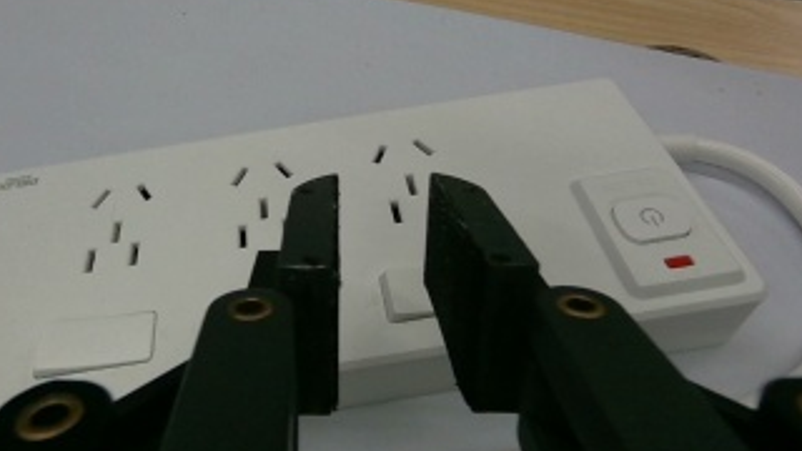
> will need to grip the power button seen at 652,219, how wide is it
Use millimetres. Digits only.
19
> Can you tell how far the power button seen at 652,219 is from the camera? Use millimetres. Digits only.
141
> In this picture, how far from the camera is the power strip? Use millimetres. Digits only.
159
